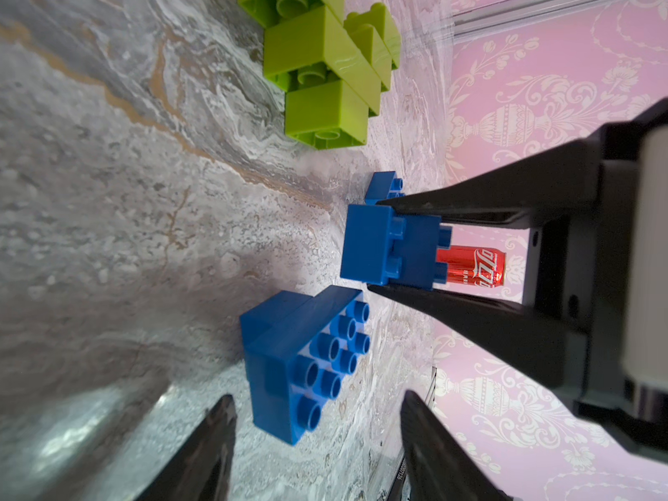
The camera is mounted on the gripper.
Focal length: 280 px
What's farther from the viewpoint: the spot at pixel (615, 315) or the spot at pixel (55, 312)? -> spot at pixel (615, 315)
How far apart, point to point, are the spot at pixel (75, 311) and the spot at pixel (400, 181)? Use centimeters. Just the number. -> 21.8
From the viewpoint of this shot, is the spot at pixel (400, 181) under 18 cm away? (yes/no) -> No
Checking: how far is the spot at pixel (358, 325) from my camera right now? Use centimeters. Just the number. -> 14.0
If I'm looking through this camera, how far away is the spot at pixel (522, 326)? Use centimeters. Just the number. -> 10.2
